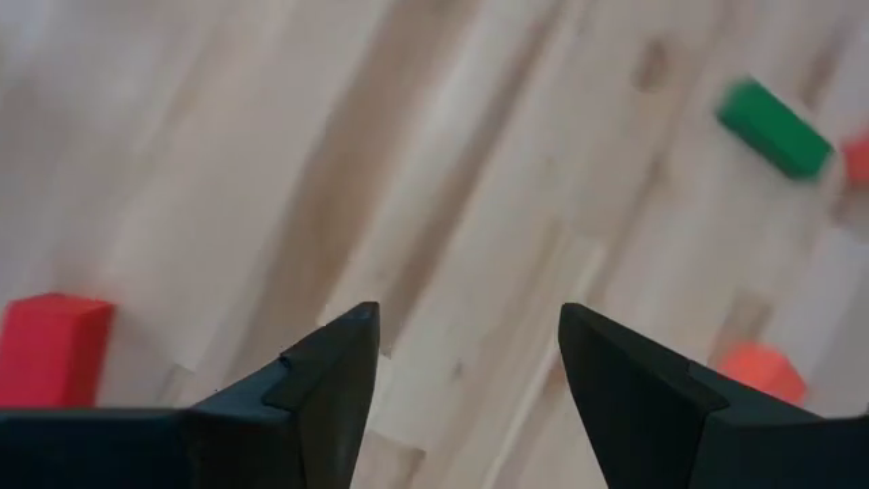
Lining the jaws up with the red block at (49, 349) requires a translation of 17.1 cm to the left and 4.6 cm down.
For the fingertips to be even with the green block at (774, 128), the arm must advance 17.4 cm.
Horizontally, the green block at (774, 128) is offset from the gripper to the right.
Ignoring sideways offset, the red block at (49, 349) is ahead of the fingertips along the gripper's axis by 5.8 cm.
For pointing at the green block at (774, 128), the required shift in the wrist image is up.
